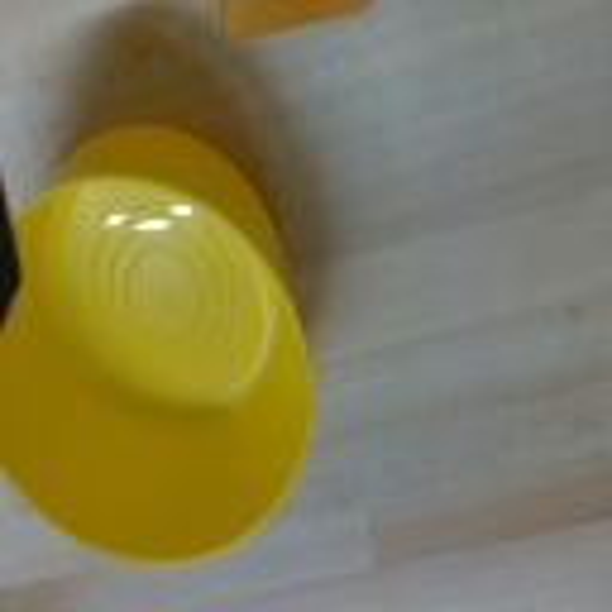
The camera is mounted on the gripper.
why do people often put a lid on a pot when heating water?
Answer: the lid keeps the heat in, so the water boils faster.
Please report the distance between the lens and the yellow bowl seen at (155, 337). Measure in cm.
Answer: About 23.7 cm
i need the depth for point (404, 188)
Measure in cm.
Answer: About 21.6 cm
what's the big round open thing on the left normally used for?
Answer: holding food
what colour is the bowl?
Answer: yellow
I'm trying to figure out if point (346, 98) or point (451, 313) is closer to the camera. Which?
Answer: Point (346, 98)
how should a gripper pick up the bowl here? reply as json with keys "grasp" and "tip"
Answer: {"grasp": "pinch the rim with one finger inside and one outside", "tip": "grip gently and lift straight up so it doesn't tip"}
